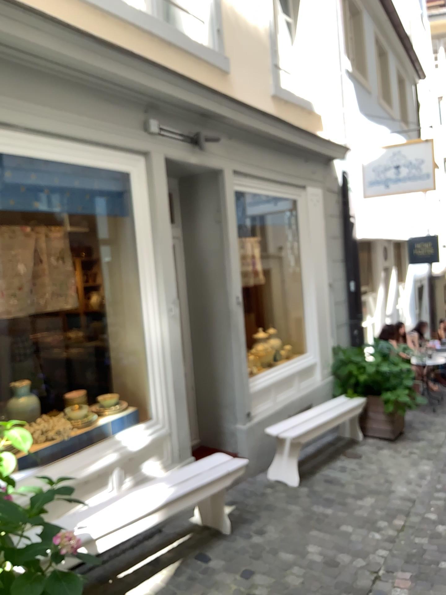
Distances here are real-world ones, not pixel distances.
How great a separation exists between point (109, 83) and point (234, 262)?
5.93 feet

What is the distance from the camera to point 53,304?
3.42 meters

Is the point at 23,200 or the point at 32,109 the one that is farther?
the point at 23,200

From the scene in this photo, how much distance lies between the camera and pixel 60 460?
2.95 metres

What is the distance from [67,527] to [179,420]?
1.60 meters

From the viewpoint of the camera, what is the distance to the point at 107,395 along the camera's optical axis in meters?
3.79

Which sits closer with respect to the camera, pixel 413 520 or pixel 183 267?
pixel 413 520

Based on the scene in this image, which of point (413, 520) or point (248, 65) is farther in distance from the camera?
point (248, 65)

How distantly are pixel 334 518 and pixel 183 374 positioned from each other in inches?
68.9

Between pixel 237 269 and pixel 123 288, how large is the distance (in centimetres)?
111

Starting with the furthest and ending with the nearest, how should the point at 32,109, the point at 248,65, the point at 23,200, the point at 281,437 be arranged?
the point at 248,65, the point at 281,437, the point at 23,200, the point at 32,109

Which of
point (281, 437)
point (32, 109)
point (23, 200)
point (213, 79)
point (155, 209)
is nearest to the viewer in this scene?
point (32, 109)

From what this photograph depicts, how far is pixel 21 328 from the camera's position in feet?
10.7

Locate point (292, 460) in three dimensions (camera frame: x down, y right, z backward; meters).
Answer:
(1.41, 0.59, -4.34)

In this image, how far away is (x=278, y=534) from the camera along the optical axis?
338cm

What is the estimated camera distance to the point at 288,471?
4293 millimetres

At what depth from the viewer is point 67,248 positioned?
3520 mm

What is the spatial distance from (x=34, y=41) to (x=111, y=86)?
2.22 ft

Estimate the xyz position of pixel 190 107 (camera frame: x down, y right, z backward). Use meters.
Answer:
(-1.43, -0.25, -3.82)

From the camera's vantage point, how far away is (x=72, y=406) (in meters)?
3.49

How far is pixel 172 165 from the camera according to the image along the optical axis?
3.92 metres

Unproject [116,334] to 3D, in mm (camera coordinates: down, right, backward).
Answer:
(295, -816, -3828)

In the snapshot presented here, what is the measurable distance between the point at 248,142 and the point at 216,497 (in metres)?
3.11
